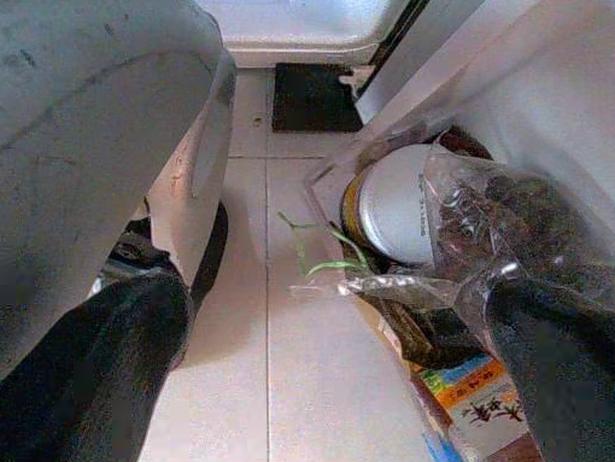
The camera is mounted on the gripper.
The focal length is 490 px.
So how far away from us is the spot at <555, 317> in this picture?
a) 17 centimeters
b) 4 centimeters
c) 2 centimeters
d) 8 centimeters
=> d)
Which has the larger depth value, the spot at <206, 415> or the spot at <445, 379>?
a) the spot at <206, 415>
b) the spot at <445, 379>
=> a)
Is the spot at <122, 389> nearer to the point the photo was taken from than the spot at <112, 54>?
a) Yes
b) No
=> a)
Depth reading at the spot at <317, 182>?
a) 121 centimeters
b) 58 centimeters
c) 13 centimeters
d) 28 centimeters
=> b)
